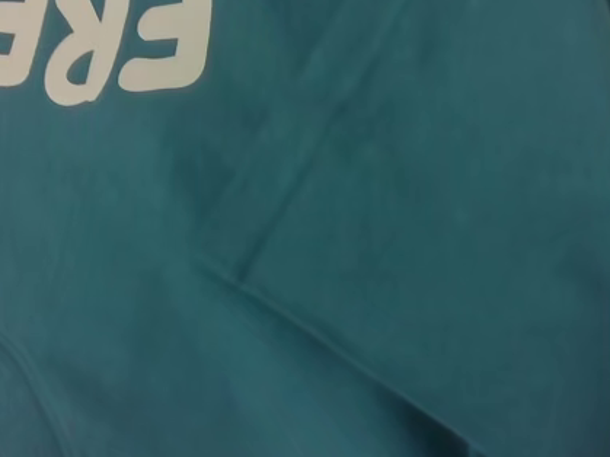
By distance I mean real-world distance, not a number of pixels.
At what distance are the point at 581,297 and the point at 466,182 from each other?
43mm

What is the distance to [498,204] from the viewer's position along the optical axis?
23.8cm

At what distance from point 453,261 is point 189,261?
0.089m

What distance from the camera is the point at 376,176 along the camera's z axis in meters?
0.259

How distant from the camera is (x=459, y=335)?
237 millimetres

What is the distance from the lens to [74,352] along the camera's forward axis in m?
0.298

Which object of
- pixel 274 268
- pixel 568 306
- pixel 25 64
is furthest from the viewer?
pixel 25 64

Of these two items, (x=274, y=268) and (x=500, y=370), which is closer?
(x=500, y=370)

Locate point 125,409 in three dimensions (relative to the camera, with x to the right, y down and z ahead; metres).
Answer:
(-0.056, 0.057, 0.284)

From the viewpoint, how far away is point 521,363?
0.229 metres

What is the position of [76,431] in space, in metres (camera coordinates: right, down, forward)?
(-0.073, 0.065, 0.290)

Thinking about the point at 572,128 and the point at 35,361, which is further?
the point at 35,361

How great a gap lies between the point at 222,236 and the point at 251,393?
50 mm

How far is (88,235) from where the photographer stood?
308 mm

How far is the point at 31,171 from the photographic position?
0.326m

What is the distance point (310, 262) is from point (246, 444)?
0.183 ft

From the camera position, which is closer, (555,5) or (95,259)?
(555,5)

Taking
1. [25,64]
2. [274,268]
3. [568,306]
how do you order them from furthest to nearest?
[25,64] → [274,268] → [568,306]

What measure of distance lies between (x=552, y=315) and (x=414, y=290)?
1.50 inches

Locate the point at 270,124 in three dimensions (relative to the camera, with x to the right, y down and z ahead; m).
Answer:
(-0.011, -0.034, 0.282)

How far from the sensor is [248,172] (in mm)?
282

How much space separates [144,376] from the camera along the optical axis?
0.284 m

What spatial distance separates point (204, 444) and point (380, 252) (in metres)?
0.078
